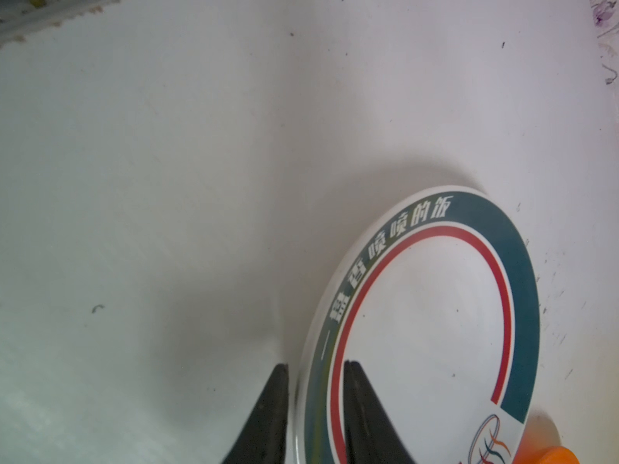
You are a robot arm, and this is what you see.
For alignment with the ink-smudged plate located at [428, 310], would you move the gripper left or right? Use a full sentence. For alignment with the ink-smudged plate, the direction of travel is right.
